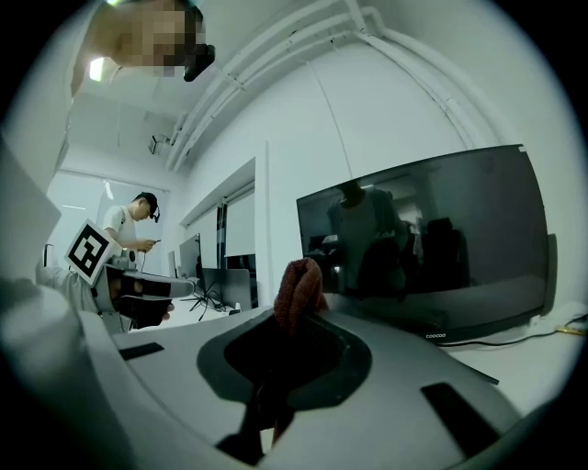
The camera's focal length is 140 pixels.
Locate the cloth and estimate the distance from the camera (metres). <300, 286>, 0.094 m
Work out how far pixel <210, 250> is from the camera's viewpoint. 1.504 m.
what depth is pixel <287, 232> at 0.702 m.
